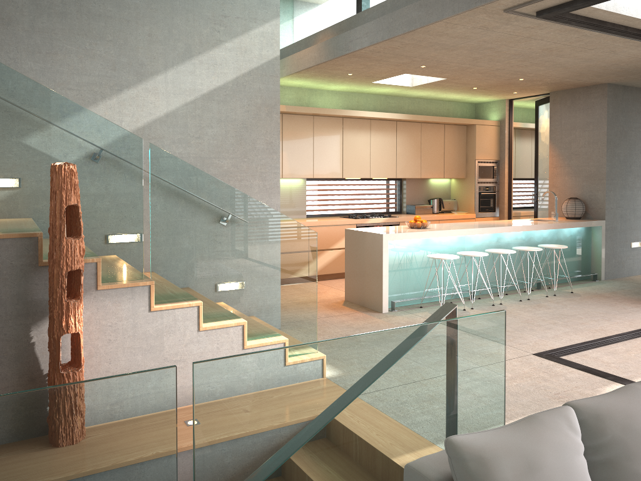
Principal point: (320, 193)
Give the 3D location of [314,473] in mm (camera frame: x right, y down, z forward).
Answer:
(-20, 942, 1863)

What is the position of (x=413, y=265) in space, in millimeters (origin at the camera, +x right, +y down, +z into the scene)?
(1125, 869, 6695)

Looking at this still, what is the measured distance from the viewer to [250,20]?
539 cm

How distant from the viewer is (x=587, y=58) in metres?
6.57

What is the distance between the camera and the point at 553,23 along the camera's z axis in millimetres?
5079

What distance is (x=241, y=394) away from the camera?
1.72 metres

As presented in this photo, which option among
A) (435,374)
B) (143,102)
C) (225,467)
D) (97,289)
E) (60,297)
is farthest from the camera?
(143,102)

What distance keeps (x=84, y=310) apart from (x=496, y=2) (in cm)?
380

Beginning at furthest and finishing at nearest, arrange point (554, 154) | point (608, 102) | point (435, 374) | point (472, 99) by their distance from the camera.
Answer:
point (472, 99)
point (554, 154)
point (608, 102)
point (435, 374)

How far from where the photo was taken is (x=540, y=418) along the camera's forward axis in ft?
4.97

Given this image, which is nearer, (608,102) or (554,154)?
(608,102)

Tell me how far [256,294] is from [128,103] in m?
2.10

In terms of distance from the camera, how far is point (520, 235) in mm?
7622

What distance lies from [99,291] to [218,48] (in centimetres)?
271

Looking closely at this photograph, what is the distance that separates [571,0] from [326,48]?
299 cm

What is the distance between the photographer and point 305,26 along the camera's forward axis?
27.1 ft

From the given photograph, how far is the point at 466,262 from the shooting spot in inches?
281

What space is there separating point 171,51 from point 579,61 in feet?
15.8

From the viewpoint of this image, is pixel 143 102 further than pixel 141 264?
Yes

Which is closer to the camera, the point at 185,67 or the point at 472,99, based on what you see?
the point at 185,67

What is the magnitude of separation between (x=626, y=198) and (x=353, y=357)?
8086 mm

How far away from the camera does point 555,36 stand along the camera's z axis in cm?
553

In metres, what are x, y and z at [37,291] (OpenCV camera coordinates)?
(-1.67, 0.57, 3.25)
